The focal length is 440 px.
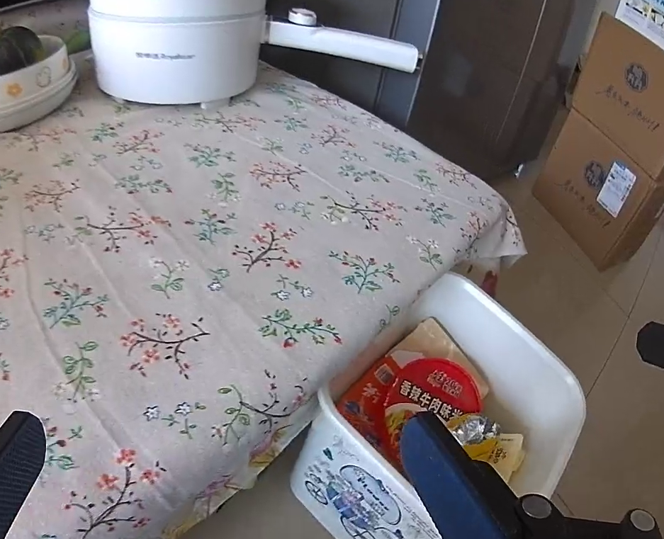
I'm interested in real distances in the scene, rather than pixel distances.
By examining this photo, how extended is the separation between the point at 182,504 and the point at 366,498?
184mm

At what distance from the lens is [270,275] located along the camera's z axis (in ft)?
1.033

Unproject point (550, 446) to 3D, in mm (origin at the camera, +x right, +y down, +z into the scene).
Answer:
(230, 167, 372)

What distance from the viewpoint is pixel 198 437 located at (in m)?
0.217

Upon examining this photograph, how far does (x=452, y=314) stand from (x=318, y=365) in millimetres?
238

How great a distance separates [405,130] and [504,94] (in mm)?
388

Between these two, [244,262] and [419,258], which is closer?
[244,262]

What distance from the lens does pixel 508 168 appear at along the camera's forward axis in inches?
48.09

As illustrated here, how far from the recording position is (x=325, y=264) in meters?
0.338

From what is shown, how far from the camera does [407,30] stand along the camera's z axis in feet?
1.948

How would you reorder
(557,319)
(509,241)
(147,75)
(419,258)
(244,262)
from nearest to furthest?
1. (244,262)
2. (419,258)
3. (147,75)
4. (509,241)
5. (557,319)

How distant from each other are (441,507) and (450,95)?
74.6cm

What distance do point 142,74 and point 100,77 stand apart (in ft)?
0.229

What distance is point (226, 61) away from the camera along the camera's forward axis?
0.452 meters

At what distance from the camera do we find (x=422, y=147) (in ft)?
1.723

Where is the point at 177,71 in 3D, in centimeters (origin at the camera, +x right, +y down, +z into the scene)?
(-16.0, -22.4, 42.6)

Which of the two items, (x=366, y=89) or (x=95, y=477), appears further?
(x=366, y=89)

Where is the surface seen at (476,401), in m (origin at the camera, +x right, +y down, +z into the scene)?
(0.158, 0.134, 0.430)

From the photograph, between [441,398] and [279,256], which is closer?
[279,256]

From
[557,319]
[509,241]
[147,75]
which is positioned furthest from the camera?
[557,319]

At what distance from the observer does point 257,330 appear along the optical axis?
27.8 cm

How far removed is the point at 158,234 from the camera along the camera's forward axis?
1.042ft
